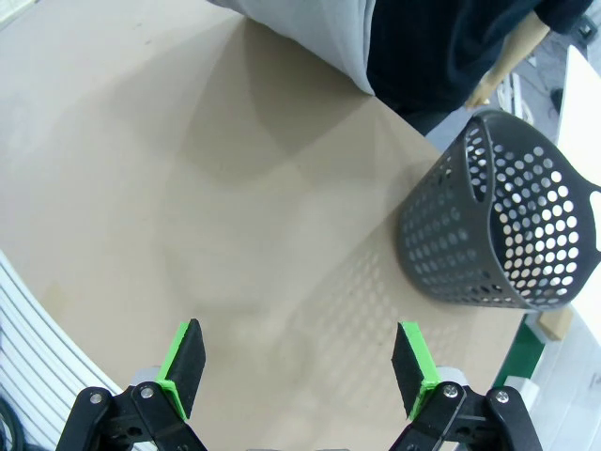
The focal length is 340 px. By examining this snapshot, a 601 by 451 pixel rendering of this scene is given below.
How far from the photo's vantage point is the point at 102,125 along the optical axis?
0.43 metres

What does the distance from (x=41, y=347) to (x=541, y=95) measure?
3139 millimetres

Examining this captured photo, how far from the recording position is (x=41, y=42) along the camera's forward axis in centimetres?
43.9

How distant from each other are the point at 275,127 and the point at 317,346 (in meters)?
0.32

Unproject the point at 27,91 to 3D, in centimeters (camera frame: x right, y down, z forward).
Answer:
(-47.6, -25.0, 41.4)

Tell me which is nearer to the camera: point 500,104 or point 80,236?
point 80,236

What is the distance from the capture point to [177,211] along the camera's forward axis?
0.43 m

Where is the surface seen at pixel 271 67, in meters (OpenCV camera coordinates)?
(-0.048, -0.280, 0.520)

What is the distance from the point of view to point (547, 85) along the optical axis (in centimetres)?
216.9

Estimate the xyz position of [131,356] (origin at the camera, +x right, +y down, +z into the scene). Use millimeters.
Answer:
(-212, 152, 373)

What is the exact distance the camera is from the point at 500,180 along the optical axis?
437mm

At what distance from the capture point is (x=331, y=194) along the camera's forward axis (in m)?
0.48

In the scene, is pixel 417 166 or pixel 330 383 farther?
pixel 417 166

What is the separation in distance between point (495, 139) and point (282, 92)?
32.7cm

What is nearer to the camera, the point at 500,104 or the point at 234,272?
the point at 234,272

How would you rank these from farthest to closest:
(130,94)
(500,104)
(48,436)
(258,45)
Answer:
(500,104), (258,45), (130,94), (48,436)

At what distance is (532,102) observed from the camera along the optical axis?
201.6 centimetres

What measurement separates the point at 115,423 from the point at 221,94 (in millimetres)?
494

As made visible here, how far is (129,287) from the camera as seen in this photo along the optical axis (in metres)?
0.39

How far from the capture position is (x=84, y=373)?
13.80 inches

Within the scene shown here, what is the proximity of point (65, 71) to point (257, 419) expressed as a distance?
627 millimetres

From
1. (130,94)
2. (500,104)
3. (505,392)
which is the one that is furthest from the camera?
(500,104)

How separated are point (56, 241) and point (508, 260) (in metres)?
0.66
